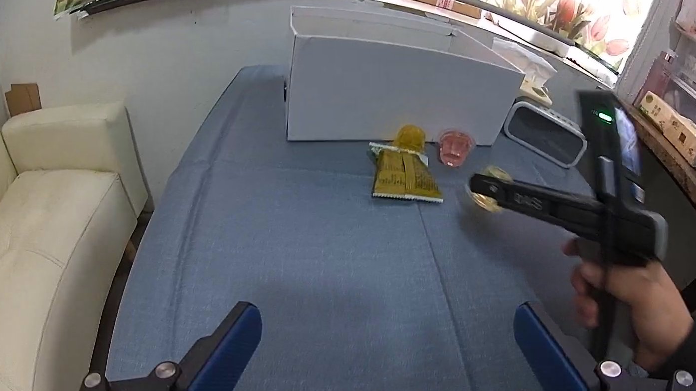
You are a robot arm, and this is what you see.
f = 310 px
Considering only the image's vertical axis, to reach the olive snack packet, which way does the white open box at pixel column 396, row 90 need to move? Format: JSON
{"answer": "down"}

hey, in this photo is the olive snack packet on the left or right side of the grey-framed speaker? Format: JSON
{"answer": "left"}

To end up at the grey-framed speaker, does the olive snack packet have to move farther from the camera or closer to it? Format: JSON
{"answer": "farther"}

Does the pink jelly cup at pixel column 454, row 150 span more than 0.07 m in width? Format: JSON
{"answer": false}

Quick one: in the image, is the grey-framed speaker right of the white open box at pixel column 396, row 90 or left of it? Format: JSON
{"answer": "right"}

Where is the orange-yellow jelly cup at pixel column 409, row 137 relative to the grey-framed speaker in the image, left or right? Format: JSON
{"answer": "left"}

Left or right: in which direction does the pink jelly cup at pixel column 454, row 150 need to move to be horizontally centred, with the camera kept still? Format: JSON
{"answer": "left"}

